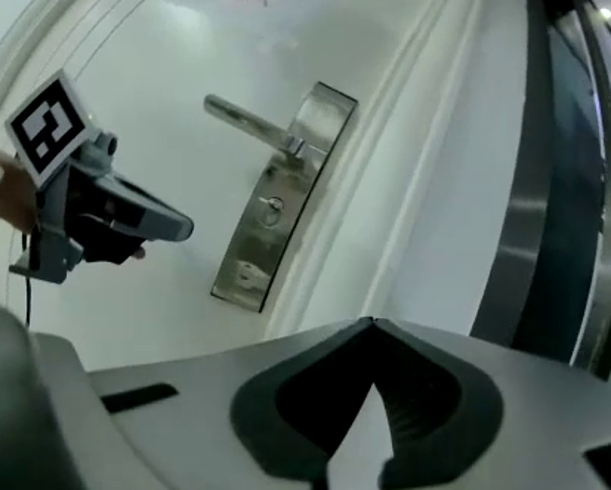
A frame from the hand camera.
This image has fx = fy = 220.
(1) What's the distance from my viewpoint to the spot at pixel column 440, row 304 (inches)?
Solution: The camera is 11.3 inches from the spot at pixel column 440, row 304.
(2) From the camera, how far is the spot at pixel column 290, row 250 (inches)?
Solution: I'd say 11.6 inches.
(3) Camera distance of the lock plate at column 283, row 197 (inches)?
Solution: The camera is 11.4 inches from the lock plate at column 283, row 197.
(4) From where this photo was taken, how far away is the spot at pixel column 268, row 147 (inches)?
Solution: Roughly 11.8 inches.
(5) Give the depth of the spot at pixel column 219, row 224 relative to the camera. Use inches.
Solution: Looks like 11.9 inches.
(6) Camera-to-spot at pixel column 179, row 141 range (inches)?
Solution: 11.5 inches from the camera.
(7) Compute the depth of the spot at pixel column 443, row 40 in camera coordinates. Use inches.
Solution: Maybe 9.6 inches.
(8) please estimate depth for the spot at pixel column 511, row 242
Use inches.
Solution: 10.4 inches.
